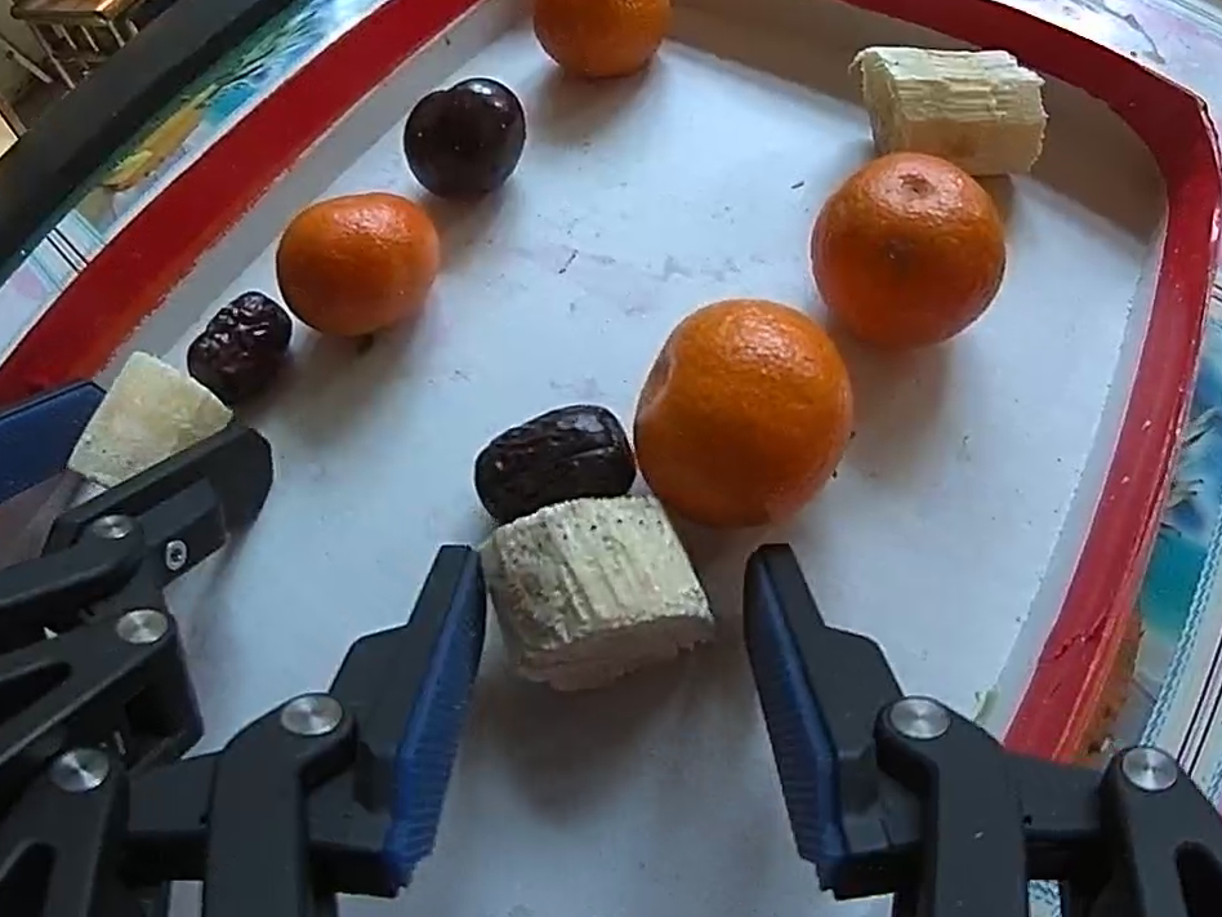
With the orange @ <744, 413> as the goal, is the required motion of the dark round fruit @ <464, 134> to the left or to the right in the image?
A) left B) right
B
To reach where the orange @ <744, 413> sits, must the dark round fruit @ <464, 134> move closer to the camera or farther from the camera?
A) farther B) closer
B
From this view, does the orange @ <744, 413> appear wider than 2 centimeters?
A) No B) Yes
B
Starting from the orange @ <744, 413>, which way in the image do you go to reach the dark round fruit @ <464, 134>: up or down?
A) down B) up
B
